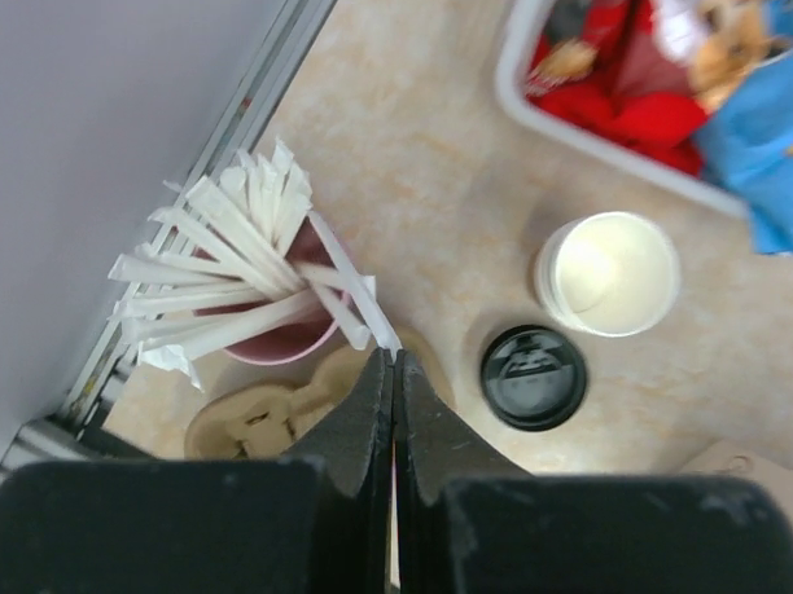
Q1. How wide is the smooth plastic lid where the fingers would close on it in centimeters?
A1. About 9.3 cm across.

Q2. From this vantage point, how far off is the smooth plastic lid in centimeters?
A2. I'd say 49.8 cm.

